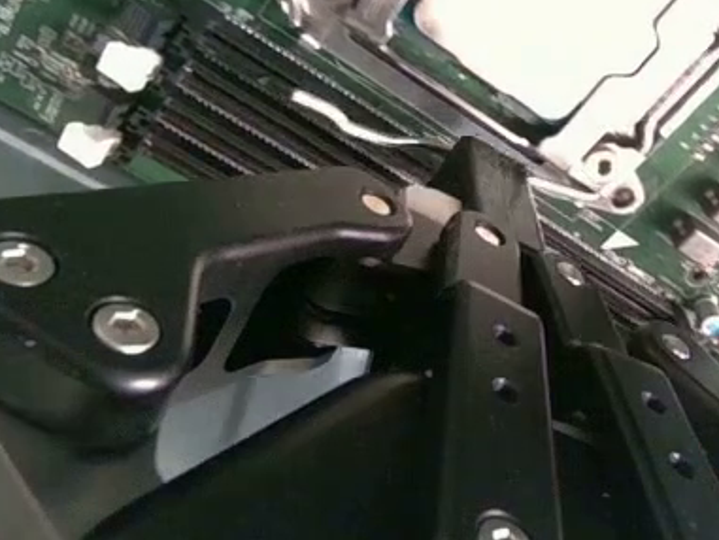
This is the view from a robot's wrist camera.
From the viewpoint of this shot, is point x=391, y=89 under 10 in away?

yep

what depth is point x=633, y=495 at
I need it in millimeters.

Seen from the camera, point x=633, y=495 lies at a depth of 78 mm.

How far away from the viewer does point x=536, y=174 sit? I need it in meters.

Point x=536, y=174 sits 0.169 m from the camera.

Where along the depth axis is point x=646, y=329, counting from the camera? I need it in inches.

In camera coordinates, point x=646, y=329 has a depth of 4.6 in.

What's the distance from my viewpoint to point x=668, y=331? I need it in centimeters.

In camera coordinates, point x=668, y=331 has a depth of 11.9 cm.

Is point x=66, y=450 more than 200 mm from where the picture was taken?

nope

